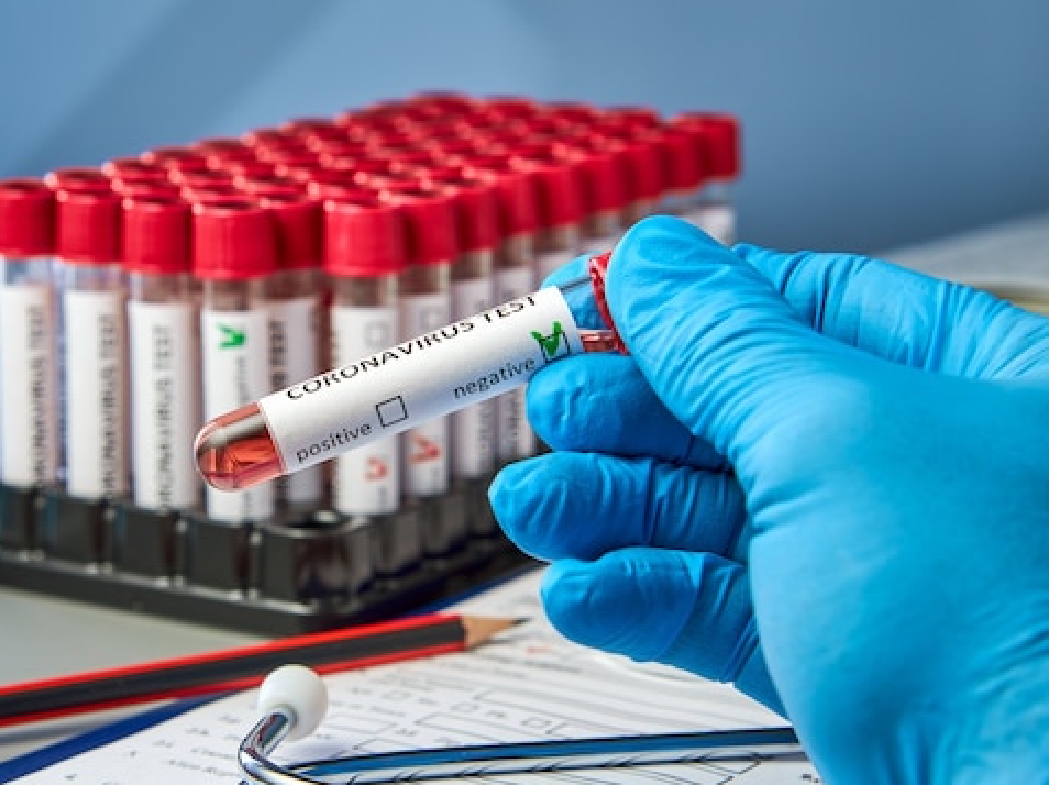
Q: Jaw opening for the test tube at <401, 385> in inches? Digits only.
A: 0.6
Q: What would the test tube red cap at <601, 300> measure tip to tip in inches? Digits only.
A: 0.8
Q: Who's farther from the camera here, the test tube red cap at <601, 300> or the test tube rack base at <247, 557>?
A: test tube rack base
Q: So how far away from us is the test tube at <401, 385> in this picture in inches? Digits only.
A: 21.2
